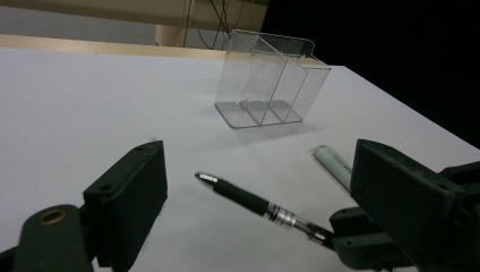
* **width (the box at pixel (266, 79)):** 13 cm
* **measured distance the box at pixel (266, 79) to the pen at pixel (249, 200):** 15 cm
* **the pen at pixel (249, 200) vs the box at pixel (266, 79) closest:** The pen
